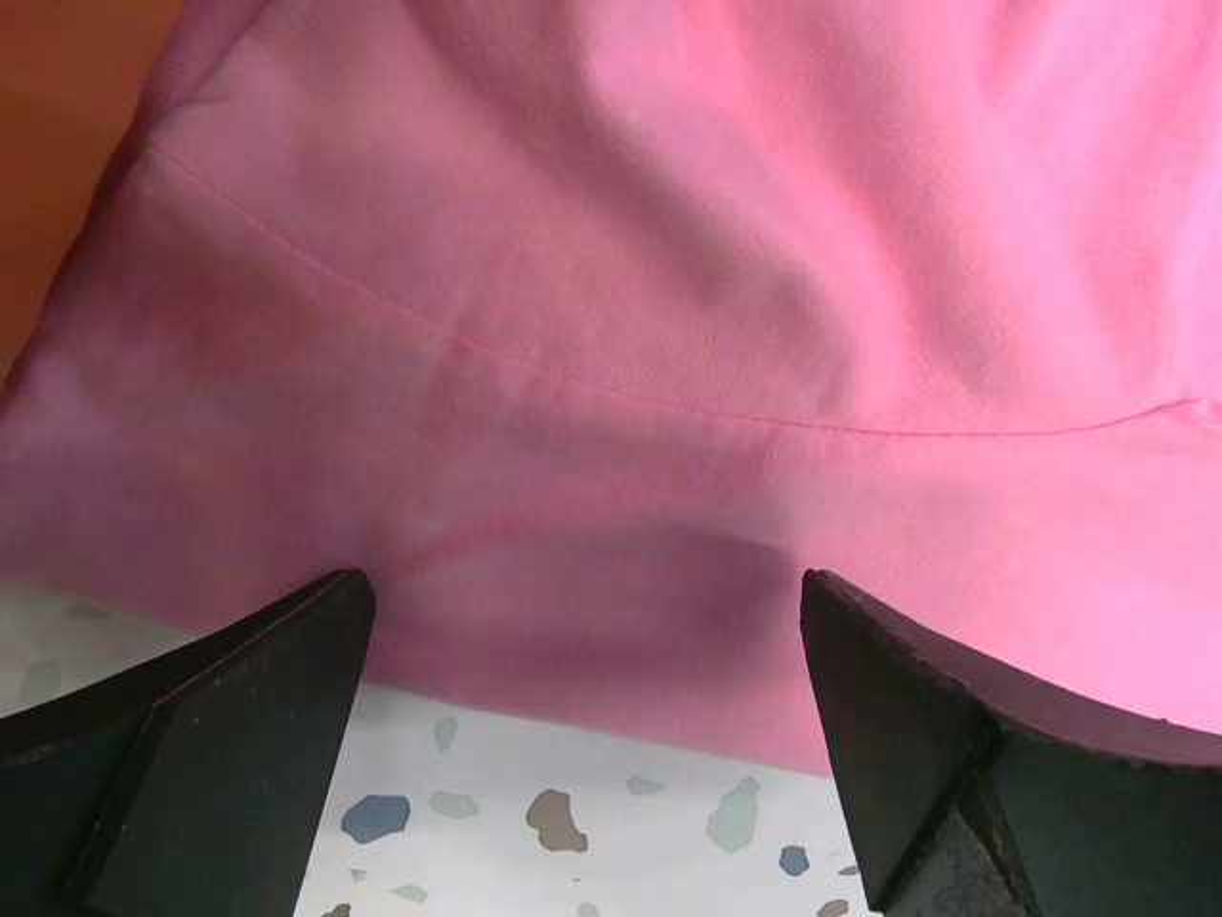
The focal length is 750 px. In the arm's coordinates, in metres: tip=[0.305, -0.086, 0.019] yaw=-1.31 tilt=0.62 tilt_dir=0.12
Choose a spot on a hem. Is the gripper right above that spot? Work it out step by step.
Hem: at (631, 612)
Spot straight below the gripper: (580, 572)
Offset right in the image ≈ 0.012 m
Offset up in the image ≈ -0.009 m
Image right, in the arm's axes = (cos(yaw), sin(yaw)) = (cos(-1.31), sin(-1.31)) = (0.258, -0.966)
Image up, in the arm's axes = (-sin(yaw), cos(yaw)) = (0.966, 0.258)
Move = offset right * image right + offset up * image up = 0.012 * (0.258, -0.966) + (-0.009) * (0.966, 0.258) = (-0.006, -0.014) m
Target = tip + move = (0.305, -0.086) + (-0.006, -0.014) = (0.299, -0.100) m
Distance to move = sqrt((-0.006)^2 + (-0.014)^2) = 0.015 m
Lined up (within 0.02 m)? 0.015 < 0.02, so yes
